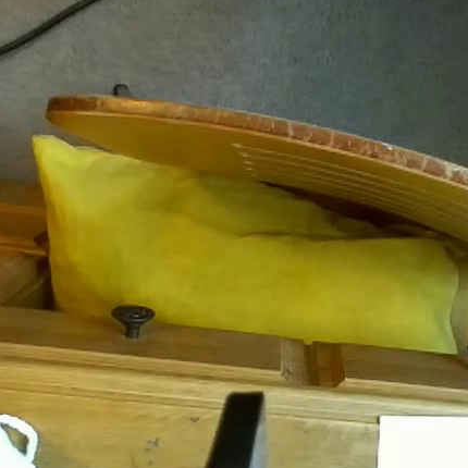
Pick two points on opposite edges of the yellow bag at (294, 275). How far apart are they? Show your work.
True size: about 36.7 cm
Endpoints: (48, 221), (451, 310)
Size in the image = sqrt((451 - 48)^2 + (310 - 221)^2) = 413 px
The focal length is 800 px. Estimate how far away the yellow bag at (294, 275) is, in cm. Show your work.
Depth = focal length * true size / size in the image = 800 * 36.7 / 413 = 71.1 cm
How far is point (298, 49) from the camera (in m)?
1.145
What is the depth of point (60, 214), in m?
0.711
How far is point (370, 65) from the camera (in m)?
1.157
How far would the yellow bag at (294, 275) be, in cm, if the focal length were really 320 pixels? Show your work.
Depth = focal length * true size / size in the image = 320 * 36.7 / 413 = 28.4 cm
